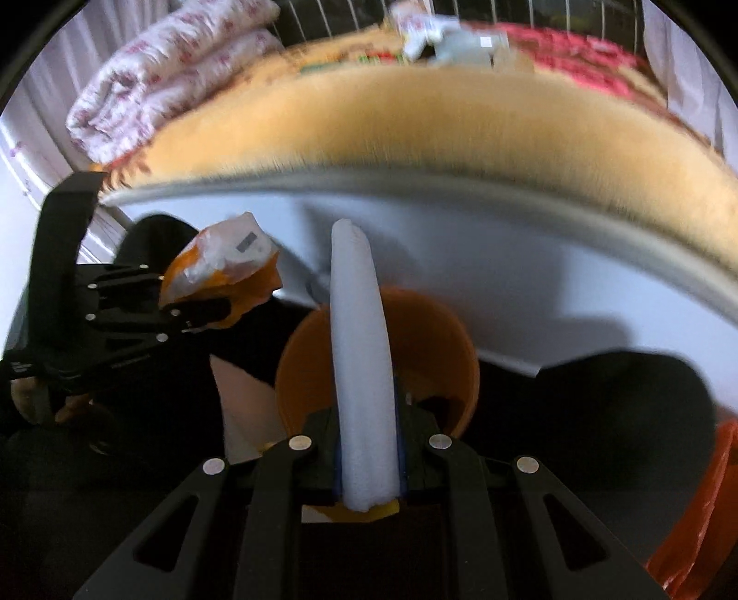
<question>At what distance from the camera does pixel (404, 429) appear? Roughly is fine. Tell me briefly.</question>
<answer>8 centimeters from the camera.</answer>
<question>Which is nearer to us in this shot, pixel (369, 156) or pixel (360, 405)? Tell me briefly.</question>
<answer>Pixel (360, 405), by the look of it.</answer>
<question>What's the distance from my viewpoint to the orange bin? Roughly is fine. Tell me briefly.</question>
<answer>Somewhere near 33 centimeters.</answer>
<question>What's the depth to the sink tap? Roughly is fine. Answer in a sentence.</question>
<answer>There isn't a sink tap in this view.</answer>
